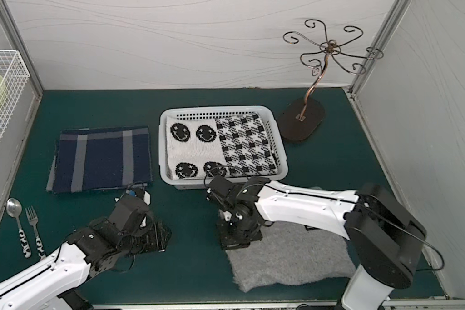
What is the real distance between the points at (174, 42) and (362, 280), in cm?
82.8
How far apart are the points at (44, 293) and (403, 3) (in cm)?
114.5
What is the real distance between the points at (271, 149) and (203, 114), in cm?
23.6
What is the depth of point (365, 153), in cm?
106.1
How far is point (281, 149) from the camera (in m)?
0.944
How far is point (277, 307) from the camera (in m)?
0.788
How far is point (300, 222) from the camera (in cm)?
56.6
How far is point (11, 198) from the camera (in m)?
0.932
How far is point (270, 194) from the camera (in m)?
0.605
